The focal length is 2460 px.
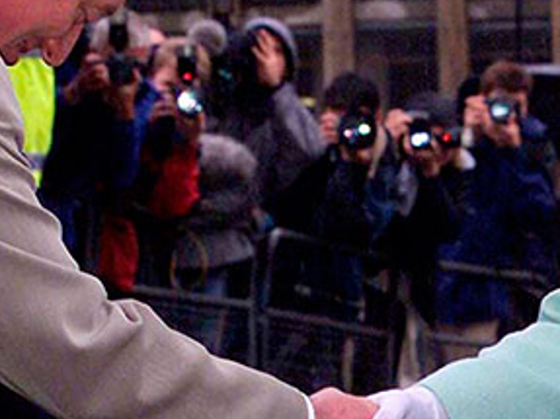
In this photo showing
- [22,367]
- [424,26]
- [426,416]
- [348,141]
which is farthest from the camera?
[424,26]

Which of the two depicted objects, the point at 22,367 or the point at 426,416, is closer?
the point at 22,367

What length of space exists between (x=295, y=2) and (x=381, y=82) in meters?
2.53

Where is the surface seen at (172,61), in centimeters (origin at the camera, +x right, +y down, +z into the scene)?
(-49, -68, 1126)

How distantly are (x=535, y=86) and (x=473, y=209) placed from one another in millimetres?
5037

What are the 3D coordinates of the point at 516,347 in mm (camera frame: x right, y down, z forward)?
(404, 237, 4191)

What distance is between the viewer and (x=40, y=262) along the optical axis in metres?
3.48

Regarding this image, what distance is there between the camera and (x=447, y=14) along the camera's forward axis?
963 inches

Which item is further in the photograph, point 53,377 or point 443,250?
point 443,250

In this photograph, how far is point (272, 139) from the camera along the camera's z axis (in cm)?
1100

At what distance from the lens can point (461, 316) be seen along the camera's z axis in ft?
38.4

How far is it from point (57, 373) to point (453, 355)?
8.14 metres

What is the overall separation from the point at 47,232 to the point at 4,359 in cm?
20

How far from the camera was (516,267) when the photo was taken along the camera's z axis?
12.1 meters

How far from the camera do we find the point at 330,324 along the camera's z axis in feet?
36.3

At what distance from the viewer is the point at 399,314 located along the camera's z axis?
11682 mm

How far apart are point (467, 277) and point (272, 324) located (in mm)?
1320

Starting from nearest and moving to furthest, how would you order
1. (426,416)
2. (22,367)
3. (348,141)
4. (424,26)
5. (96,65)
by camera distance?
(22,367) → (426,416) → (96,65) → (348,141) → (424,26)

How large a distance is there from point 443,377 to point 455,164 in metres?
7.86

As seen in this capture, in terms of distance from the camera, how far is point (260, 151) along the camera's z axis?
11.1 m

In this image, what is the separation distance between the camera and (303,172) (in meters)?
11.1

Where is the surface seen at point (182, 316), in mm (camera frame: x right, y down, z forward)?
(-408, 450, 10351)

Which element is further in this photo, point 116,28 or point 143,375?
point 116,28
